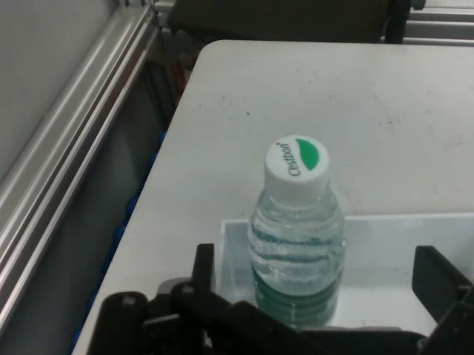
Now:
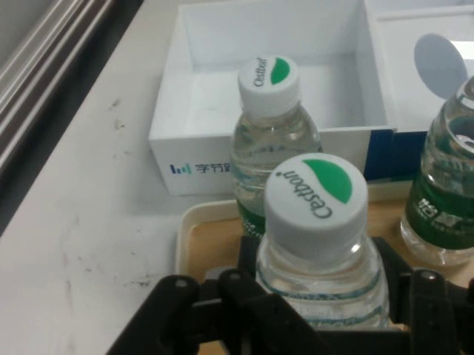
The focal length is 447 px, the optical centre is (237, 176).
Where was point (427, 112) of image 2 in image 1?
out of view
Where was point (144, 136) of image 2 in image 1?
out of view
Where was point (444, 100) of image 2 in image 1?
out of view
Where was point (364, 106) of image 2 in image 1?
out of view
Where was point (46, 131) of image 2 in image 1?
[36, 280]
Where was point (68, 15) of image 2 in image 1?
[64, 143]
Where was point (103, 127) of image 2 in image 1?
out of view
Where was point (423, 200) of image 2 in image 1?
out of view
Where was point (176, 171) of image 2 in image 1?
out of view
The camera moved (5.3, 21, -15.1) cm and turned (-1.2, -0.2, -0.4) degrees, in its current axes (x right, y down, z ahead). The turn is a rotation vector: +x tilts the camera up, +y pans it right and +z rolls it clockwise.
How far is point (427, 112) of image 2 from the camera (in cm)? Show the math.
Same point in image 1: out of view, so can't triangulate
Depth ≈ 35.5 cm
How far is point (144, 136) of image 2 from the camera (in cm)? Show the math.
Same point in image 1: out of view, so can't triangulate
Depth ≈ 48.6 cm
